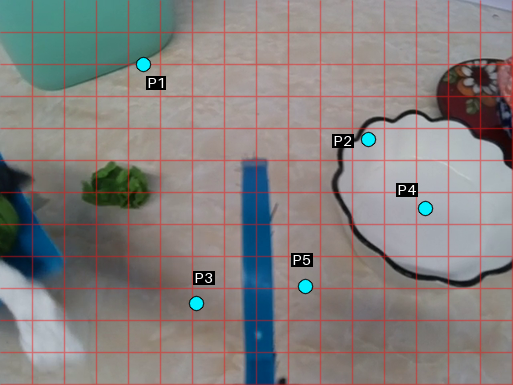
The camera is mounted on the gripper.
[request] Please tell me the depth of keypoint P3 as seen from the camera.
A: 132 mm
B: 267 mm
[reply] B
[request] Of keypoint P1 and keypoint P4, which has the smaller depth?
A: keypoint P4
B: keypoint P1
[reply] A
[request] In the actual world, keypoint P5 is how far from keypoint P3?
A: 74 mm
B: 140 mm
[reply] A
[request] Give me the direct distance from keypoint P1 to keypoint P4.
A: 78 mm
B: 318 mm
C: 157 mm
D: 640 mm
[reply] B
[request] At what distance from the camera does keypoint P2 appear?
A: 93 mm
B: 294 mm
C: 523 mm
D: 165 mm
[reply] B
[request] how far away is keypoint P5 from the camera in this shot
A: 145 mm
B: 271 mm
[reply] B
